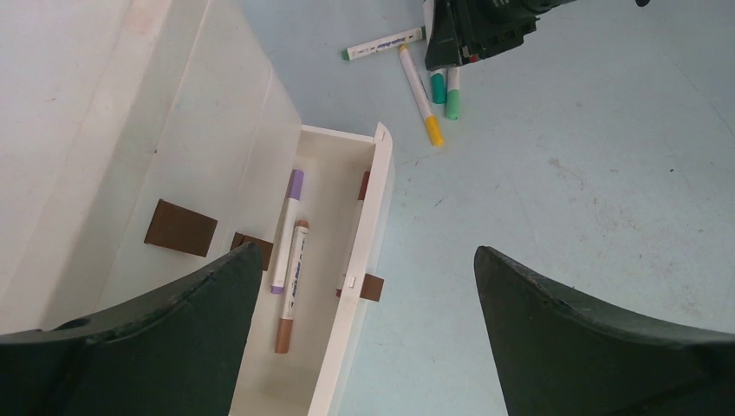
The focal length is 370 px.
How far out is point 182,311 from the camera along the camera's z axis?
0.088m

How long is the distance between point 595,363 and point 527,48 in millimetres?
415

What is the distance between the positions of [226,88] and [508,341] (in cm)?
18.1

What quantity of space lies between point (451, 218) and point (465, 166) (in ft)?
0.185

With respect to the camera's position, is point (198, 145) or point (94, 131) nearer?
point (94, 131)

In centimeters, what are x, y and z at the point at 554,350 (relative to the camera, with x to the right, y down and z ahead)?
(4.2, 3.2, 8.5)

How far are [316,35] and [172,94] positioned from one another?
1.043ft

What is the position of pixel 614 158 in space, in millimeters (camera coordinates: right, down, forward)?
(242, -51, 366)

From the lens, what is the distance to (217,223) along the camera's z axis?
8.29 inches

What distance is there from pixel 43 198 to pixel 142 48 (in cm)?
6.9

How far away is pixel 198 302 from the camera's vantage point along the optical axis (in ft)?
0.315

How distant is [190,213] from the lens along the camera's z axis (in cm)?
17.6

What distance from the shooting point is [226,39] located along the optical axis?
0.632 feet

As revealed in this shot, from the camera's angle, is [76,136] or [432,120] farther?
[432,120]

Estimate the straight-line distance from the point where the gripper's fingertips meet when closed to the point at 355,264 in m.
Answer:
0.142

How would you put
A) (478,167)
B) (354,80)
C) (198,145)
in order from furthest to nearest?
(354,80) → (478,167) → (198,145)

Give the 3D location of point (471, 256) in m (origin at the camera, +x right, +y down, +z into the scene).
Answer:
(0.098, 0.045, 0.355)

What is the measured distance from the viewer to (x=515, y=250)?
13.90 inches

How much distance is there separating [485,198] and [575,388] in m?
0.305

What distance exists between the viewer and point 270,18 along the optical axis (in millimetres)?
449

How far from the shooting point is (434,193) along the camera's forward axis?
375 millimetres

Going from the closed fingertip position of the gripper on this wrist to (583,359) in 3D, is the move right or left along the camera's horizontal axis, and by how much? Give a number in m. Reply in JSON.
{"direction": "right", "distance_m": 0.044}

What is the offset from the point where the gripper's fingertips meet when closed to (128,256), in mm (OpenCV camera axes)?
(-97, 2, 2)

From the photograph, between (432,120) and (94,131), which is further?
(432,120)

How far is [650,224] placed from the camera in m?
0.347

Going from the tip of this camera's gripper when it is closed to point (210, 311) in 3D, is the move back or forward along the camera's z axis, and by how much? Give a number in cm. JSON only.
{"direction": "back", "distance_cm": 4.7}

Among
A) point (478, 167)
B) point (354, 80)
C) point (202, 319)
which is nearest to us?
point (202, 319)
